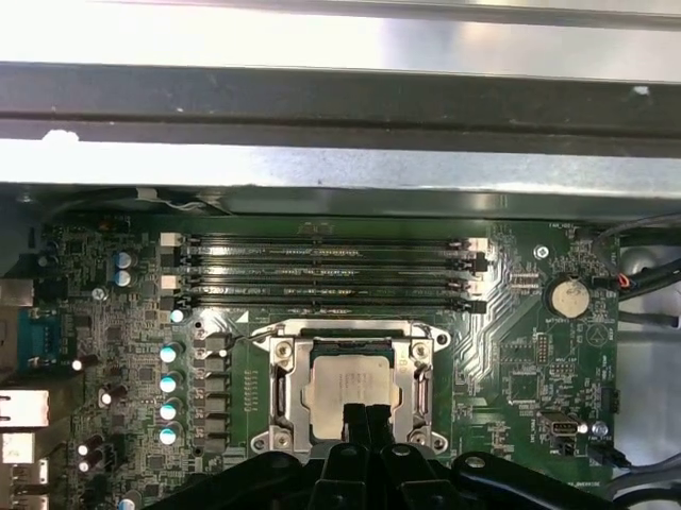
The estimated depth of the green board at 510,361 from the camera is 22.2 centimeters.
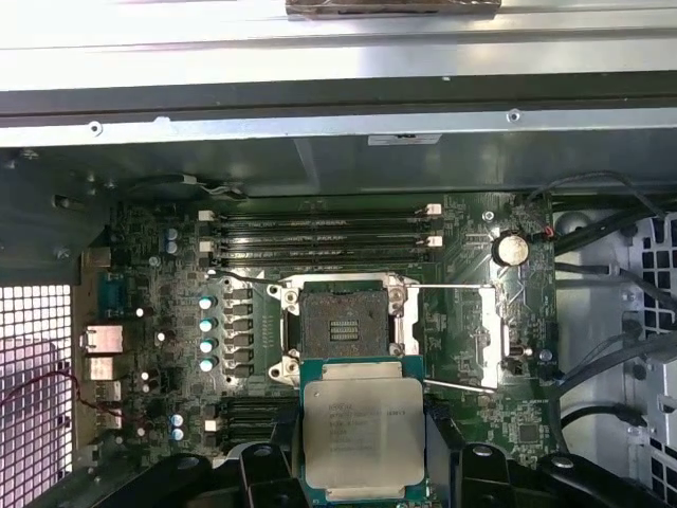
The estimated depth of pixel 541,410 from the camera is 27.9 centimeters.
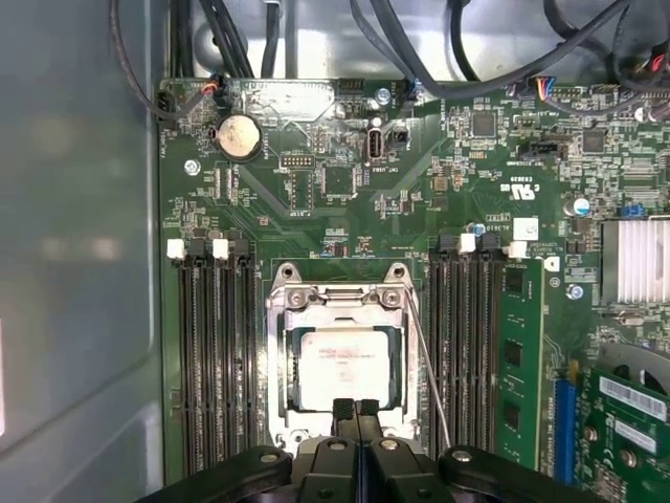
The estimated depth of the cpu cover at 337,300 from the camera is 20.3 centimeters.
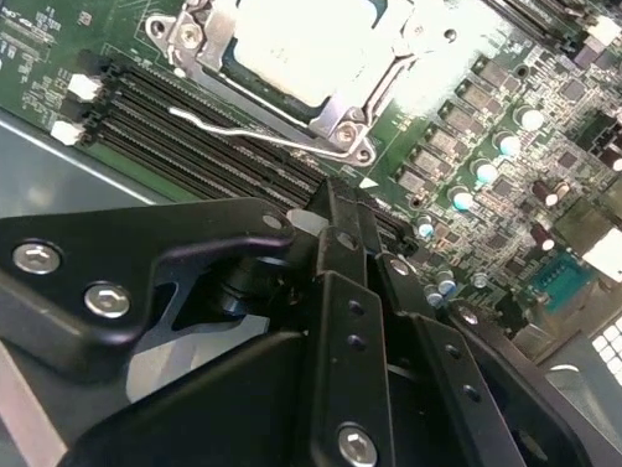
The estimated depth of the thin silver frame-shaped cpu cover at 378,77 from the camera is 18.5 centimeters.
